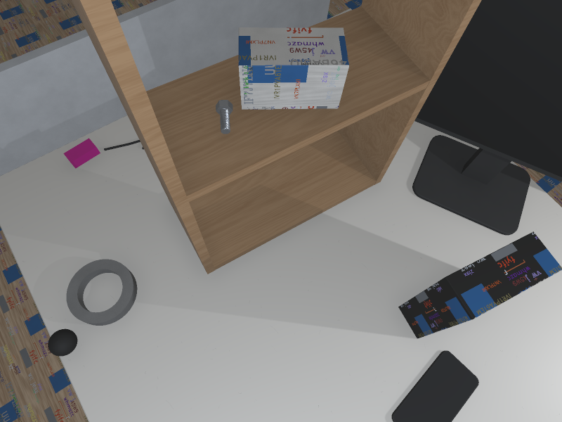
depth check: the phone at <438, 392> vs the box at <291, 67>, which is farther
The phone.
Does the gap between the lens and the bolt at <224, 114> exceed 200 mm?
Yes.
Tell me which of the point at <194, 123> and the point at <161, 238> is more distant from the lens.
The point at <161, 238>.
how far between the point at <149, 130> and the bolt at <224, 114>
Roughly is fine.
~170 mm.
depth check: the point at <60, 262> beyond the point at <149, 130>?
Yes.
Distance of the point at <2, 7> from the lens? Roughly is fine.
~2222 mm.
